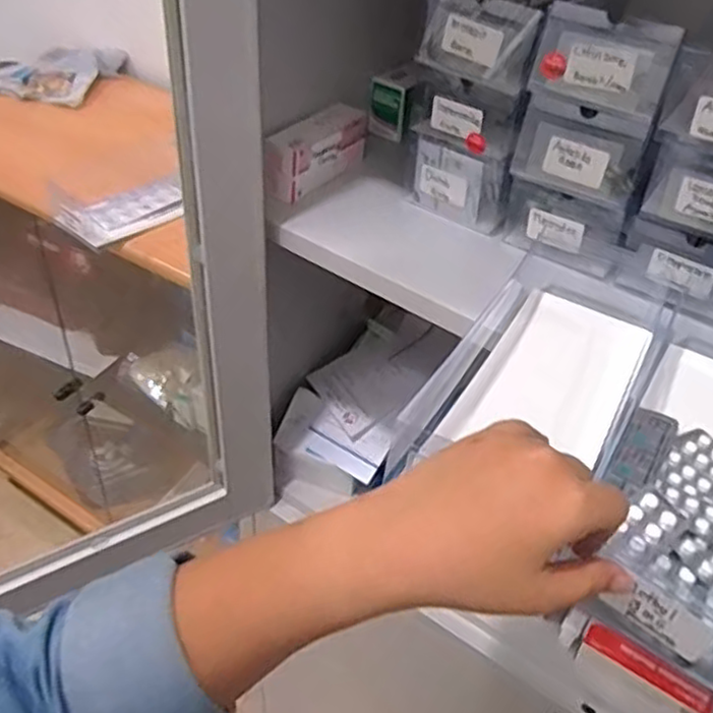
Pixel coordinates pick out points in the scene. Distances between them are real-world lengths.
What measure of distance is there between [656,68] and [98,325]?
1267 mm

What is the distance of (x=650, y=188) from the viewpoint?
1.717 feet

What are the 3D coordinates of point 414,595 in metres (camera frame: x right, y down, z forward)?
(0.024, 0.096, 0.300)

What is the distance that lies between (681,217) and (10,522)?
1.673 metres

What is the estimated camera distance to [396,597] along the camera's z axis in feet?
0.986

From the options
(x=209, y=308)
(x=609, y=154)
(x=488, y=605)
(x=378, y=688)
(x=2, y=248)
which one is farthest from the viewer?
(x=2, y=248)

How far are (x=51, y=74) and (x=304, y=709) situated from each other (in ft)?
3.963

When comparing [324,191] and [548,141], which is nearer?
[548,141]

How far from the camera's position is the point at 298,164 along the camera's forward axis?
626mm

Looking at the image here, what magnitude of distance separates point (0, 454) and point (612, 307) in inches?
57.98

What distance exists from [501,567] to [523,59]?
40.2 cm

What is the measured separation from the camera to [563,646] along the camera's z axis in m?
0.729

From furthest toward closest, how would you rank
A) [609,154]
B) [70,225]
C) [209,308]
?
[70,225] → [209,308] → [609,154]

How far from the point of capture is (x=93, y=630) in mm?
339

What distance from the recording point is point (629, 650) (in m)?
0.701

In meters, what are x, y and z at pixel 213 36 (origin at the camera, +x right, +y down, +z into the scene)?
(-0.102, -0.230, 0.483)

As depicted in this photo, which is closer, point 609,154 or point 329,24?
point 609,154

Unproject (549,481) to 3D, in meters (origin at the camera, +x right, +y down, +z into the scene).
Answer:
(0.084, 0.053, 0.308)

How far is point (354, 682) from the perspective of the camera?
133.3 cm

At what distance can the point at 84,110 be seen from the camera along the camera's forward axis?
1.220 m

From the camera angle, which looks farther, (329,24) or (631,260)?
(329,24)

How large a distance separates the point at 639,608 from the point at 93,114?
1198 millimetres

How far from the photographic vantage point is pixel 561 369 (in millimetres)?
509
